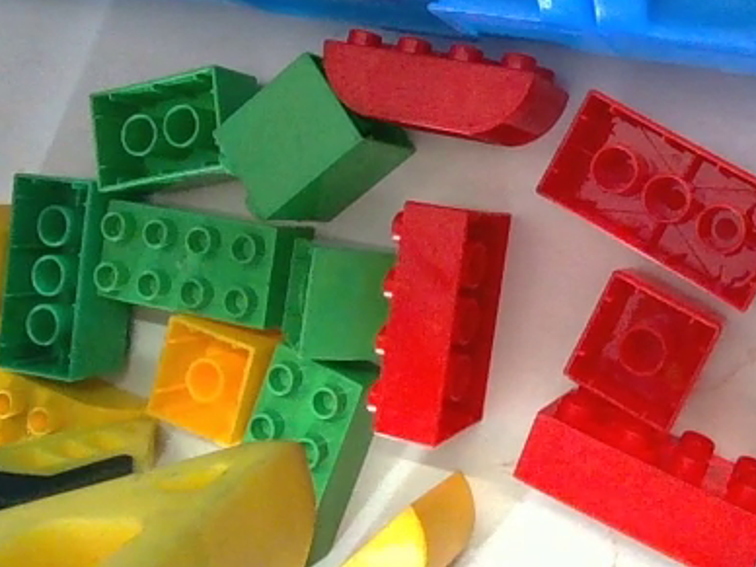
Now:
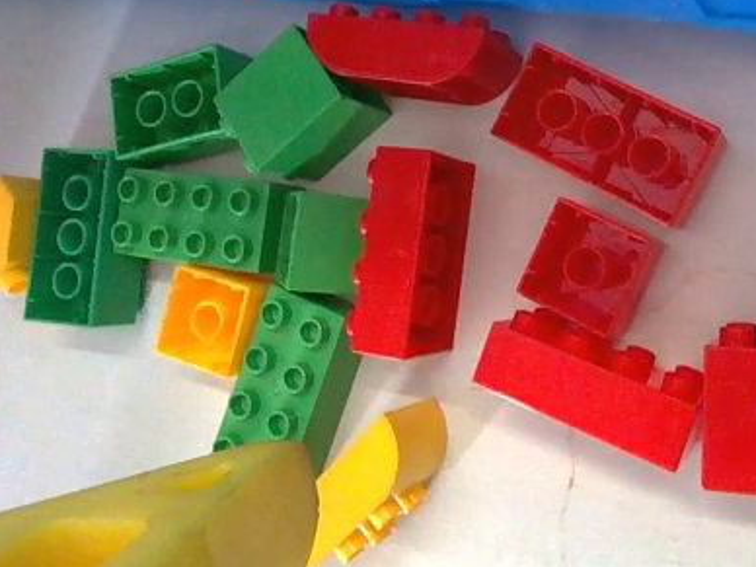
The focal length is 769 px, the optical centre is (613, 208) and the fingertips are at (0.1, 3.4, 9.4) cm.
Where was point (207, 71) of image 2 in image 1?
[202, 93]
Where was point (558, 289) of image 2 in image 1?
[611, 374]
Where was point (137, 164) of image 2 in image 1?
[121, 196]
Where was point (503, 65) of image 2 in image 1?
[547, 106]
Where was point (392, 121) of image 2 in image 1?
[414, 159]
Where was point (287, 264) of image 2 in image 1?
[299, 323]
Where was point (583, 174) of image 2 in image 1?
[640, 241]
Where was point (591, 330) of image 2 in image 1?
[648, 423]
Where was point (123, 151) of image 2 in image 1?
[107, 182]
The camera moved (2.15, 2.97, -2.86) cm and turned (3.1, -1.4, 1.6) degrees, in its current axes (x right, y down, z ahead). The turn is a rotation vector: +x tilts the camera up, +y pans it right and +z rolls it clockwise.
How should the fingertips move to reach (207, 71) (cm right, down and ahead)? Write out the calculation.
In image 1: (202, 93)
Lens distortion: small
With the camera's turn undone = (202, 93) rotated by (-3.1, 1.4, -1.6) degrees = (226, 147)
Shift in y = 147 - 71 = 76 px
Pixels from centre = 147 - 208 = -61 px
Depth = (focal length * move down - pixels from centre * move ahead) / shift = (769 * 2.97 - (-61) * (-2.86)) / 76 = (2283.93 - 174.46) / 76 = 2109.47 / 76 = 27.8 cm
Right of the camera: about -14.9 cm
Down from the camera: about -5.0 cm
From the fingertips = (right, down, depth) - fingertips = (-14.9, -5.0, 27.8) - (0.1, 3.4, 9.4) = (-15.0, -8.4, 18.4) cm
Would the fingertips close on that exact spot? no
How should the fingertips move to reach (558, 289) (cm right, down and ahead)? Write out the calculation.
In image 1: (611, 374)
Lens distortion: small
With the camera's turn undone = (611, 374) rotated by (-3.1, 1.4, -1.6) degrees = (635, 418)
Shift in y = 418 - 289 = 129 px
Pixels from centre = 418 - 208 = 210 px
Depth = (focal length * move down - pixels from centre * move ahead) / shift = (769 * 2.97 - 210 * (-2.86)) / 129 = (2283.93 - (-600.6)) / 129 = 2884.53 / 129 = 22.4 cm
Right of the camera = (x - centre x) * depth / focal length = (558 - 613) * 22.4 / 769 = -1.6 cm
Down from the camera = (y - centre y) * depth / focal length = (289 - 208) * 22.4 / 769 = 2.4 cm
From the fingertips = (right, down, depth) - fingertips = (-1.6, 2.4, 22.4) - (0.1, 3.4, 9.4) = (-1.7, -1.0, 13.0) cm
Would the fingertips close on that exact spot? no
